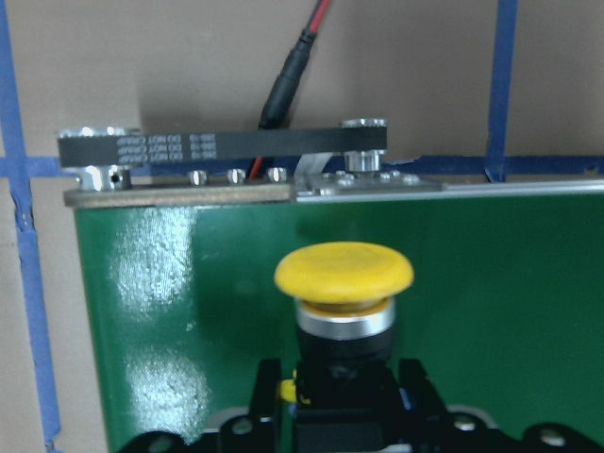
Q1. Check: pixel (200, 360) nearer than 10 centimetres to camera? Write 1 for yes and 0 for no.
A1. 0

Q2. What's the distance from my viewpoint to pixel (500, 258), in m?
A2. 0.165 metres.

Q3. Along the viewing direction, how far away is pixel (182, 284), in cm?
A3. 15.9 centimetres.

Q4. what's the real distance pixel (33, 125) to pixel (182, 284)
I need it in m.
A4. 0.123 metres.

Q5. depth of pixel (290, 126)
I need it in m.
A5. 0.218 metres.

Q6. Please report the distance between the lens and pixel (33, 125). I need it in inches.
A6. 8.3 inches.

